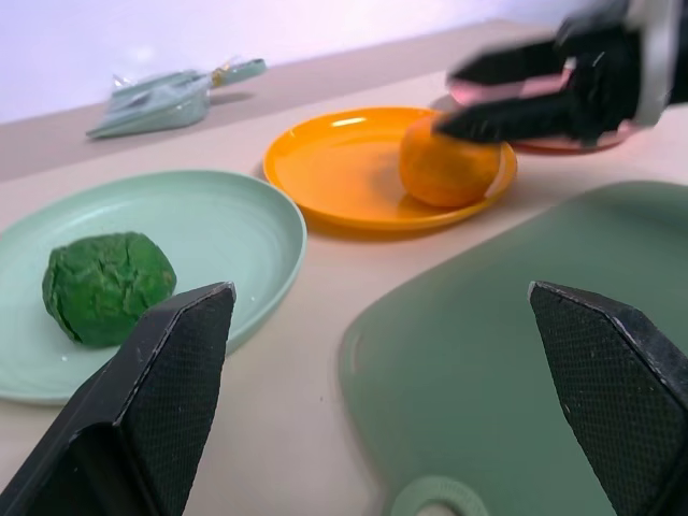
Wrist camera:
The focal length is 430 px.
- Range to the smooth orange ball at [446, 163], in metres?
- 0.274 metres.
- How far away from the viewer does pixel [456, 111] sit, in metres?
- 0.256 metres.
- Work out how much farther pixel [272, 119] lies from the camera than pixel [199, 427] does. In metres, please.
- 0.389 metres.
- does pixel [173, 376] exceed 0.1 metres in distance from the camera
(Y/N)
- N.
- How far is pixel [582, 53] from me, looking through this camera, in metres?
- 0.223 metres.
- Work out how far pixel [552, 162] is from the camera's viewpoint. In metres, please.
- 0.358 metres.
